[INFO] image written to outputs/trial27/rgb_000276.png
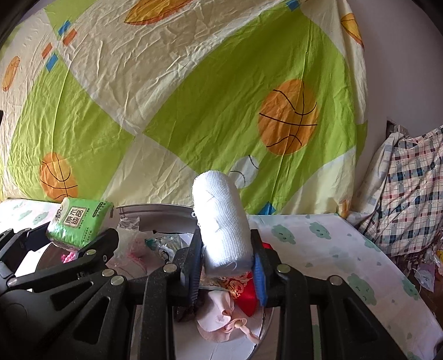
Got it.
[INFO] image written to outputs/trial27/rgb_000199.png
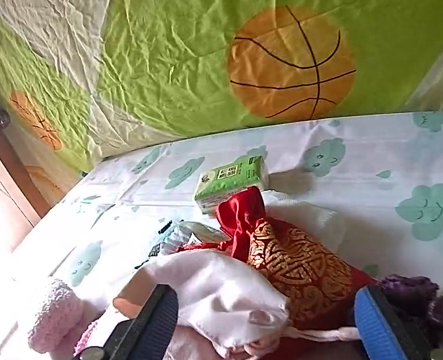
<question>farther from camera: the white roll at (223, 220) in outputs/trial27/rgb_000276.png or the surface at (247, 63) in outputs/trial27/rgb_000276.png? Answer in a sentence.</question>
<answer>The farther one is the surface at (247, 63) in outputs/trial27/rgb_000276.png.</answer>
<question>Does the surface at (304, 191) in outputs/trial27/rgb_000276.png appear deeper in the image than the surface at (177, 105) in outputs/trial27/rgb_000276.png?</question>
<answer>yes</answer>
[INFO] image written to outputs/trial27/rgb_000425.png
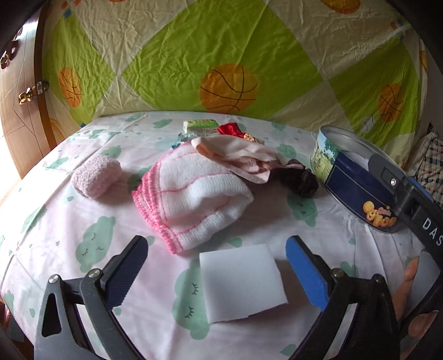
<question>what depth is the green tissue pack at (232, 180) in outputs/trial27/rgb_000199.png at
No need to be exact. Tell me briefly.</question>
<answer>0.30 m, roughly.</answer>
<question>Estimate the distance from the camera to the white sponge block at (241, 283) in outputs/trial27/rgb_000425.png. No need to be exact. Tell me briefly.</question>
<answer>Maybe 0.10 m.</answer>
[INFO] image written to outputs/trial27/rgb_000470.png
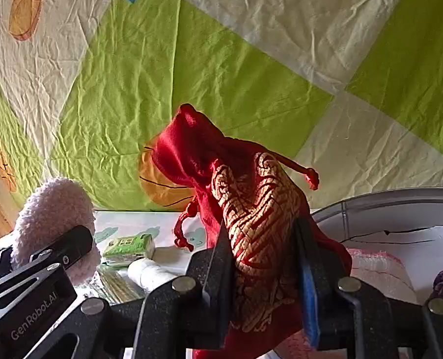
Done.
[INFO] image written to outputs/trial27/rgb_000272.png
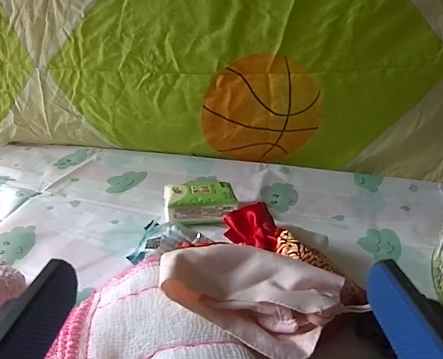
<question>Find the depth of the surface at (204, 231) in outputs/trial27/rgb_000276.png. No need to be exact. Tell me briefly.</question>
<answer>About 0.11 m from the camera.</answer>
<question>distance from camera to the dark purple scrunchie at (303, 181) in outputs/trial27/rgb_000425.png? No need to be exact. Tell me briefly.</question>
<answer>Close to 0.21 m.</answer>
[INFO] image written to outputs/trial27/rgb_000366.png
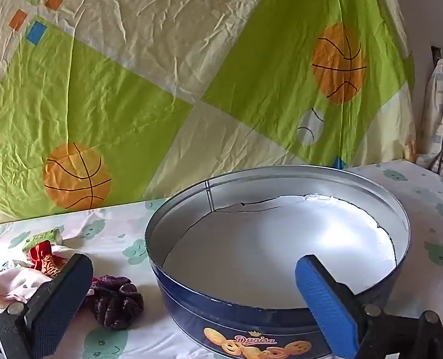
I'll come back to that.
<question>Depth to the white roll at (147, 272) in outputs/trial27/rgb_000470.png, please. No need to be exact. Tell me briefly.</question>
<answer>Around 0.33 m.</answer>
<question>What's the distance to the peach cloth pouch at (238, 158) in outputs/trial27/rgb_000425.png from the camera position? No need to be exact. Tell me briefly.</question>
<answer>0.19 m from the camera.</answer>
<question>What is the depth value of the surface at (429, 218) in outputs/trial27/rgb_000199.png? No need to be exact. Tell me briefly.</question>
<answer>Close to 0.20 m.</answer>
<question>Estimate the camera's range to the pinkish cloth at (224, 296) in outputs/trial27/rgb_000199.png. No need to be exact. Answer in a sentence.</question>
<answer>The camera is 0.16 m from the pinkish cloth at (224, 296) in outputs/trial27/rgb_000199.png.</answer>
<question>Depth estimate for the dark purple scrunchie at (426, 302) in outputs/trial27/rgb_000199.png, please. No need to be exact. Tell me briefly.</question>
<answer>Maybe 0.13 m.</answer>
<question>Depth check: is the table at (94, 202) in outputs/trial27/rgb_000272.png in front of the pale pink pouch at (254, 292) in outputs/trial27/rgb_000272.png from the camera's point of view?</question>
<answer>no</answer>
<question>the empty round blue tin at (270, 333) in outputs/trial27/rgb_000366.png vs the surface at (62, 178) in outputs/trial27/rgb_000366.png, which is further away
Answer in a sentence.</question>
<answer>The farther one is the surface at (62, 178) in outputs/trial27/rgb_000366.png.</answer>
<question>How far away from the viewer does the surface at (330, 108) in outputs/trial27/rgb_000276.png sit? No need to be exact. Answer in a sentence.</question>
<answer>Its depth is about 0.32 m.</answer>
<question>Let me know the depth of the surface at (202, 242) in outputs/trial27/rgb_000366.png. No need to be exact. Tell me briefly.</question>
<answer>Roughly 0.31 m from the viewpoint.</answer>
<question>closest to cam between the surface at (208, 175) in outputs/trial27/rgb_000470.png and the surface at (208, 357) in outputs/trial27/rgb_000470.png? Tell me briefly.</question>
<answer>the surface at (208, 357) in outputs/trial27/rgb_000470.png</answer>
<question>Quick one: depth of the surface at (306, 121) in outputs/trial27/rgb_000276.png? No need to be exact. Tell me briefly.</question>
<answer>Looks like 0.33 m.</answer>
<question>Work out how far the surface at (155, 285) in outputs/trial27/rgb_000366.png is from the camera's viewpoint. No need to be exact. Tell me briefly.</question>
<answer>Close to 0.25 m.</answer>
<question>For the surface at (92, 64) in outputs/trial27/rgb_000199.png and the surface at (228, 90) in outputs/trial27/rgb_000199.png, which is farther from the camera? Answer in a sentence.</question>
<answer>It's the surface at (92, 64) in outputs/trial27/rgb_000199.png.</answer>
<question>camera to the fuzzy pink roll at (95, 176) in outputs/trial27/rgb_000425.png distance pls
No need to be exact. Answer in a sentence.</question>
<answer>It's roughly 0.17 m from the lens.</answer>
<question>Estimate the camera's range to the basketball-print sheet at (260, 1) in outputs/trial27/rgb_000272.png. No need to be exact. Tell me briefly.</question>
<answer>0.35 m from the camera.</answer>
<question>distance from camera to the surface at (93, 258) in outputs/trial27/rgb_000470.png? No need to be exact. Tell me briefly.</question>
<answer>0.20 m.</answer>
